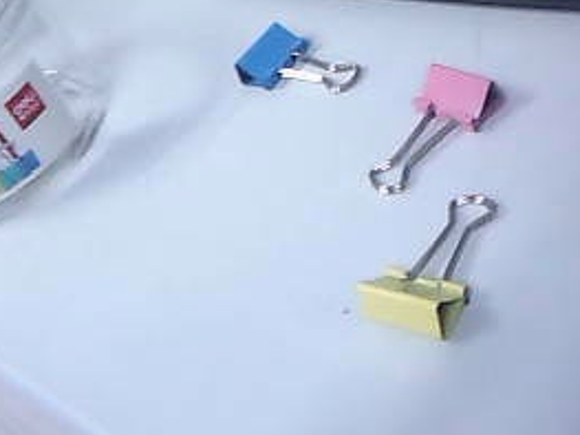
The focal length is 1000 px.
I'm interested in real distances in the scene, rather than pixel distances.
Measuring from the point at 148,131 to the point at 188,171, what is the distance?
0.037 metres

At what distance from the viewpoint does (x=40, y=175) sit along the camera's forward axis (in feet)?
1.248

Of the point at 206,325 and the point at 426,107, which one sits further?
the point at 426,107

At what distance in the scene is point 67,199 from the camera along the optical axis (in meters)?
0.377

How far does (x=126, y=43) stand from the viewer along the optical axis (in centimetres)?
44.1

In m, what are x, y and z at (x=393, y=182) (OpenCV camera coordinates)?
(0.032, -0.011, 0.313)

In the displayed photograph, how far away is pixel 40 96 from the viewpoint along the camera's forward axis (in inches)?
14.57

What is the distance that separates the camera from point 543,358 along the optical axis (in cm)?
25.1

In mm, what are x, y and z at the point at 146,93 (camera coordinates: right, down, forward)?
(-59, -51, 406)

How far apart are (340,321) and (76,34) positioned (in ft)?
0.797

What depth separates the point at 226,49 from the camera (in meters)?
0.405

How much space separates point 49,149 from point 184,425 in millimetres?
142

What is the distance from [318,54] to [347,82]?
0.088 ft

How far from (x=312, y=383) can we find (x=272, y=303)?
3.3 cm

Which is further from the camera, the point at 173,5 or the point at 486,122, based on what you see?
the point at 173,5

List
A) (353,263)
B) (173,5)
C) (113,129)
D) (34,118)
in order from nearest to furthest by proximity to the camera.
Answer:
(353,263) < (34,118) < (113,129) < (173,5)

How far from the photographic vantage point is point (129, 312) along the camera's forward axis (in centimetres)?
32.1

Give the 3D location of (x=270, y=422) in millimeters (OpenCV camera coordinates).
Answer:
(-5, 54, 270)

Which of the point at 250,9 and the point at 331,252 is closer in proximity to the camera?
the point at 331,252

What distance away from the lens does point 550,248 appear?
0.896ft

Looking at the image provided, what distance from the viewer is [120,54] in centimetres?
43.7

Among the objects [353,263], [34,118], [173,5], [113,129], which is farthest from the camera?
[173,5]

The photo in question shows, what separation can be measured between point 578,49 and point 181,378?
16.1cm
